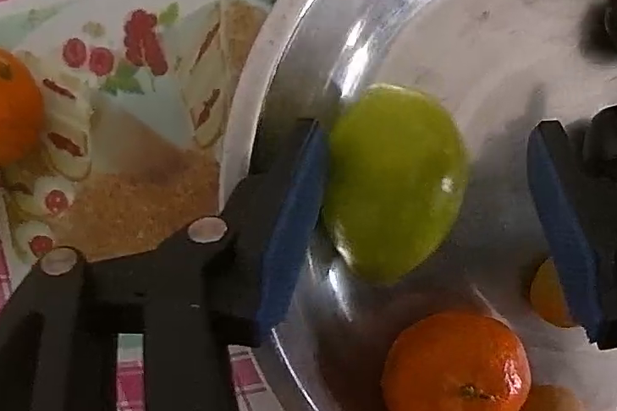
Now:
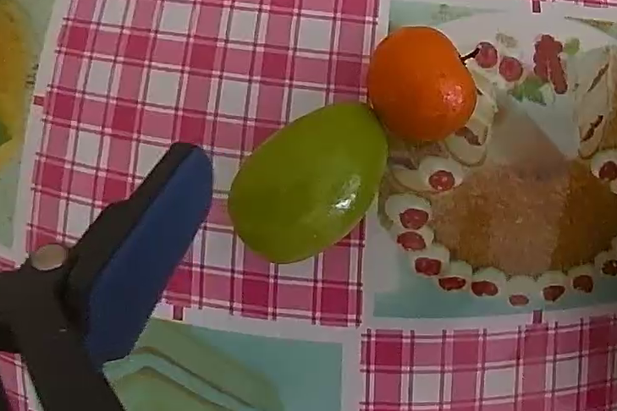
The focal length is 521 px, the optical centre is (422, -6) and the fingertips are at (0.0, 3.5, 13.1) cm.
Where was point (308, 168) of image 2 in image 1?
out of view
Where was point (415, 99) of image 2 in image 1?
out of view
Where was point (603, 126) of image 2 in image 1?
[221, 102]
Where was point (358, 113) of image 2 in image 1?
out of view
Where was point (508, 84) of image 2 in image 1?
[100, 80]
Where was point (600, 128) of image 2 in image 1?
[218, 106]
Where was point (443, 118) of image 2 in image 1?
out of view
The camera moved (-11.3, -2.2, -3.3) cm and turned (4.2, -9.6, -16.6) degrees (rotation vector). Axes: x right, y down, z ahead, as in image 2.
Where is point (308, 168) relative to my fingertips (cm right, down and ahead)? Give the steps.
Same point in image 1: out of view, so can't triangulate
Depth ≈ 13.4 cm
Right of the camera ≈ -3.1 cm
Down from the camera ≈ 4.7 cm
Offset = (right, down, depth) - fingertips = (-3.1, 4.7, 13.4) - (0.0, 3.5, 13.1) = (-3.1, 1.2, 0.3) cm
Is that point where the fingertips would close? maybe
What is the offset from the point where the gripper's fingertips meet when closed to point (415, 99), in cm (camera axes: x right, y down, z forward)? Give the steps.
Same point in image 1: out of view, so can't triangulate
Depth ≈ 14.8 cm
Right of the camera = (x - centre x) × depth / focal length = (415 - 422) × 14.8 / 521 = -0.2 cm
Down from the camera = (y - centre y) × depth / focal length = (99 - (-6)) × 14.8 / 521 = 3.0 cm
Offset = (right, down, depth) - fingertips = (-0.2, 3.0, 14.8) - (0.0, 3.5, 13.1) = (-0.2, -0.5, 1.7) cm
Is that point where the fingertips would close? no
